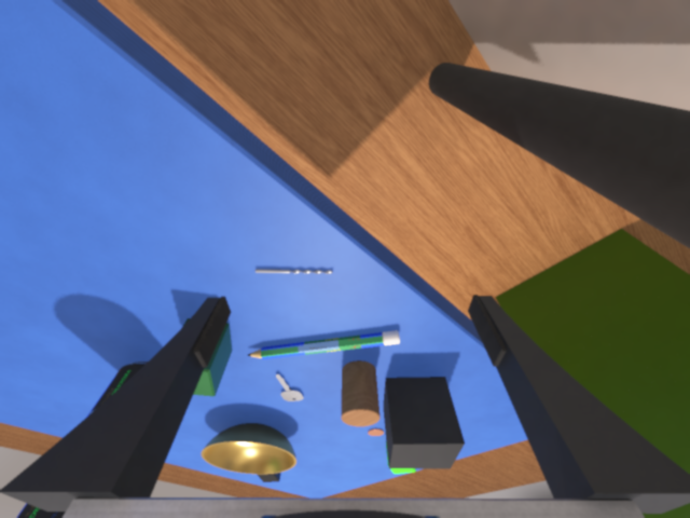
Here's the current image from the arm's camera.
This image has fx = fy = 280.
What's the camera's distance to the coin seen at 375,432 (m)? The coin seen at 375,432 sits 0.368 meters from the camera.
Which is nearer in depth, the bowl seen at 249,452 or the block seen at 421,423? Of the two, the bowl seen at 249,452 and the block seen at 421,423, the one nearest the camera is the block.
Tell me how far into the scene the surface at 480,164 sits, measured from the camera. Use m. The camera is separated from the surface at 480,164 by 1.037 meters.
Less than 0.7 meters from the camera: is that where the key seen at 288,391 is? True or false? True.
